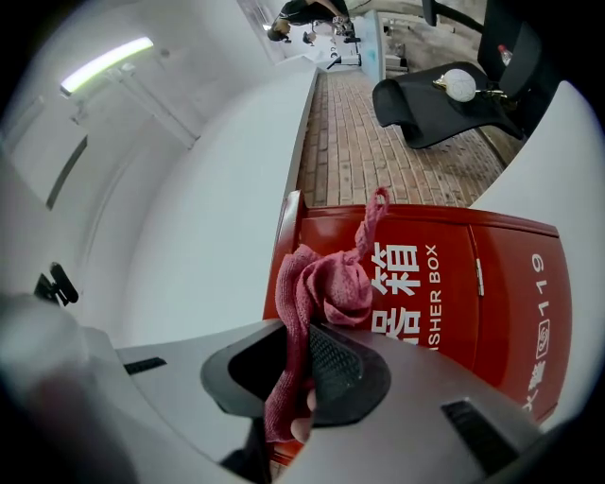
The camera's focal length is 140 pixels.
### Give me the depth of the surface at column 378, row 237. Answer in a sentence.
That's 12.5 centimeters.

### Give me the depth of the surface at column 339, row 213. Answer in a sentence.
That's 14.6 centimeters.

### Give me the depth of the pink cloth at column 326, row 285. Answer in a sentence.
That's 10.4 centimeters.

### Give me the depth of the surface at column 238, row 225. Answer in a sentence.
That's 51.5 centimeters.

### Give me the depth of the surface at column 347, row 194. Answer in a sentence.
That's 57.8 centimeters.

